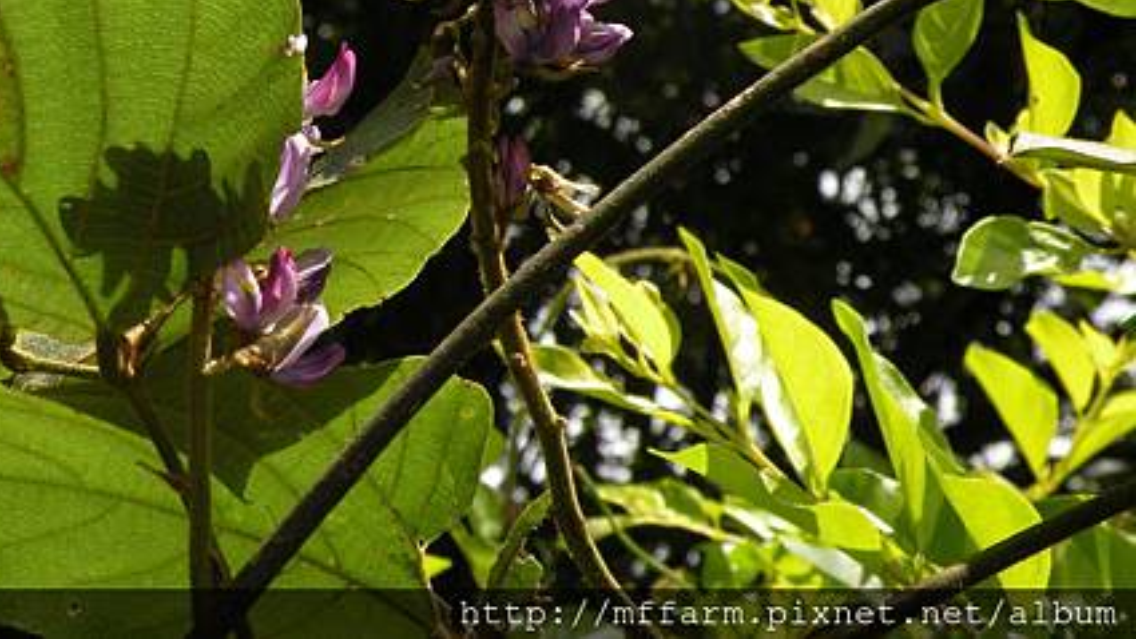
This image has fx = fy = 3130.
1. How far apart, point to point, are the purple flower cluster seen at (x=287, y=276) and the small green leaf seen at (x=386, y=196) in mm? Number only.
28
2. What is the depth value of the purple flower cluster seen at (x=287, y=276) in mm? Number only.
511
